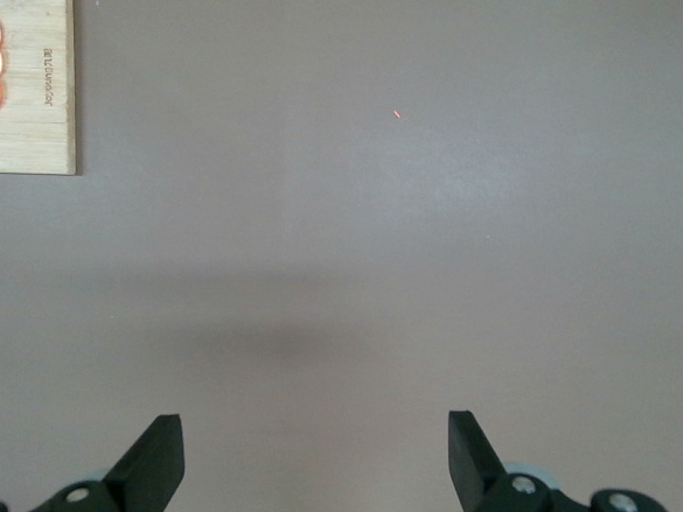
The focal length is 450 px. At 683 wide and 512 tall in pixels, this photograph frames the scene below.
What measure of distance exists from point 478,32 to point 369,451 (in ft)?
1.85

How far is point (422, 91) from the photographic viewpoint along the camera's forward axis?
0.57 meters

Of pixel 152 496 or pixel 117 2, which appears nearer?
pixel 152 496

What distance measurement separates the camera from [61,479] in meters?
0.63

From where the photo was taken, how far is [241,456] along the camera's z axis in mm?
619

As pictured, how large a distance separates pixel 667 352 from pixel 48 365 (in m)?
0.83

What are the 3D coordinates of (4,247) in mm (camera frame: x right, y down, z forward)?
(-453, -11, 606)

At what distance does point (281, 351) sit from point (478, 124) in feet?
1.27

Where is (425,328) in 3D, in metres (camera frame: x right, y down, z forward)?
(0.110, 0.095, 0.592)

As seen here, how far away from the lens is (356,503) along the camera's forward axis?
618 millimetres

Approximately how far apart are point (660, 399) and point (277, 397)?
50.8 centimetres

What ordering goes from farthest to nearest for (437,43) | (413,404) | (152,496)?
(413,404)
(437,43)
(152,496)

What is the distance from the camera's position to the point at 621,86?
1.818 feet

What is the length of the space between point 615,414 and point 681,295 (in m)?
0.18

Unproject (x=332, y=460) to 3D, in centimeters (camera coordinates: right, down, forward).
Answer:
(-1.3, 27.9, 61.4)

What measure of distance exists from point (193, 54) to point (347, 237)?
1.001 ft

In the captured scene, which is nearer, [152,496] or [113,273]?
[152,496]

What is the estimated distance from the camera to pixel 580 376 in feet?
1.93

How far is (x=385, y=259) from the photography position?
586 millimetres

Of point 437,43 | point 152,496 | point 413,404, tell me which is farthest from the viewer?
point 413,404

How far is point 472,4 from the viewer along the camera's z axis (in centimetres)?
55.3

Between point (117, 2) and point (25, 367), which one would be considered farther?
point (25, 367)

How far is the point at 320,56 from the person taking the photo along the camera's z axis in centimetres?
56.7
